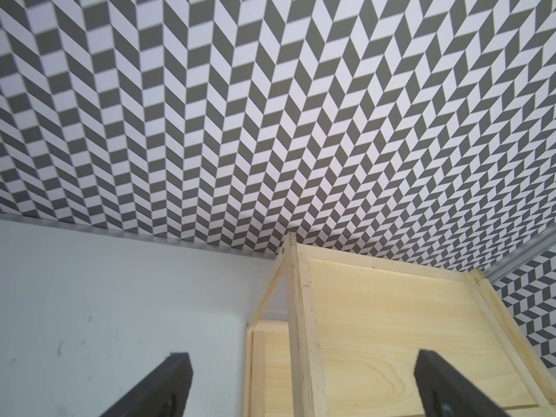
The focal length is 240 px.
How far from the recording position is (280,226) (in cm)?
50.8

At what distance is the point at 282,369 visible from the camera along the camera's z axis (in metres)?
0.37

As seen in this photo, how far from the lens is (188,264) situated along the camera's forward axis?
1.504 ft

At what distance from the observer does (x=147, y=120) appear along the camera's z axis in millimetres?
353

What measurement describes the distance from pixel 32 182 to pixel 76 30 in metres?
0.25

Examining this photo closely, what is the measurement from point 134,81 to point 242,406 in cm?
43.7

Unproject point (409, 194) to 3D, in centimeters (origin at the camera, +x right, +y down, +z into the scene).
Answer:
(26.9, -2.7, 47.8)

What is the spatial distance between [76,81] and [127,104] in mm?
56

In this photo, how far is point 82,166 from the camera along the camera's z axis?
15.33 inches

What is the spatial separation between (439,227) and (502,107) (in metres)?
0.27

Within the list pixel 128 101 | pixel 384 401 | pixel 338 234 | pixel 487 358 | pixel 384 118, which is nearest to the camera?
pixel 384 401

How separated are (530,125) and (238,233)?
55.3 cm

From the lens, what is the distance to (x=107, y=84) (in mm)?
322

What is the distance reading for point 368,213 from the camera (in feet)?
1.66

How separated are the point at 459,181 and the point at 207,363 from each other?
0.55 metres

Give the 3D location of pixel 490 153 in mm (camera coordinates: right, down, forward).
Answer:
(387, -94, 422)

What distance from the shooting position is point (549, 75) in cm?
33.6

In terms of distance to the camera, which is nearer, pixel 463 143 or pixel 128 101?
pixel 128 101

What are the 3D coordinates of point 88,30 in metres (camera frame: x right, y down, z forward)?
(-0.211, -0.186, 0.287)

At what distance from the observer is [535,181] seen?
0.47 metres

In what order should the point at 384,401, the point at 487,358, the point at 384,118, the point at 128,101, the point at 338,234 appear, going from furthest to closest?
the point at 338,234 → the point at 384,118 → the point at 128,101 → the point at 487,358 → the point at 384,401

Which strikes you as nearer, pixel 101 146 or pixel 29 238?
pixel 101 146

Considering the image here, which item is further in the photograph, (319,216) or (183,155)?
(319,216)
